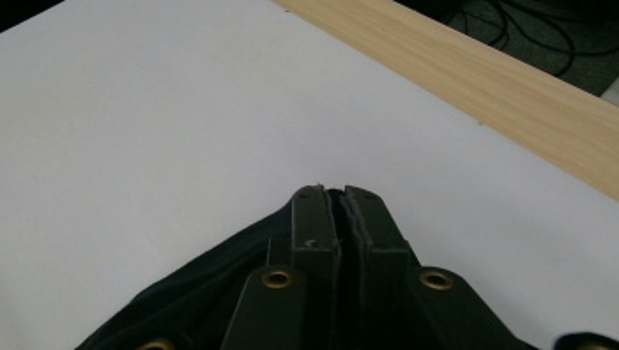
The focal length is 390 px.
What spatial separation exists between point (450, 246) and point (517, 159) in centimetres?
7.8

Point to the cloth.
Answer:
(186,322)

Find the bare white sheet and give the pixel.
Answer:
(142,136)

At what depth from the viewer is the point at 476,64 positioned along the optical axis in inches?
13.03

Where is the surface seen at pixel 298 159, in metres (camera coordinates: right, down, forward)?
(-0.008, -0.010, 0.261)

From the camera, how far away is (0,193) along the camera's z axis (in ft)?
0.871

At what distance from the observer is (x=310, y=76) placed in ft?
1.000

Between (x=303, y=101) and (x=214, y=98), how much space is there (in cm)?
7.0

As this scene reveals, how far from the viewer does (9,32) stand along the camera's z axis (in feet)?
1.257

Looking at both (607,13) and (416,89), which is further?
(607,13)

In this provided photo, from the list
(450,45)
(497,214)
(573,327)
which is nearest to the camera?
(573,327)

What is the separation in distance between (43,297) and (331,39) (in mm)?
279

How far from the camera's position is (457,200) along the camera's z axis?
0.235 meters

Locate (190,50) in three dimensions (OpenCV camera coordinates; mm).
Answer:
(-105, -110, 338)

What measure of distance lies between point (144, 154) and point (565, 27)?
151.7 centimetres

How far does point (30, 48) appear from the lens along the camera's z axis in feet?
1.194

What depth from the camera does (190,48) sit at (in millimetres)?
339

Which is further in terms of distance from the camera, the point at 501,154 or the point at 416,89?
the point at 416,89

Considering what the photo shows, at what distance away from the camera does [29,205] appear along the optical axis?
257 mm
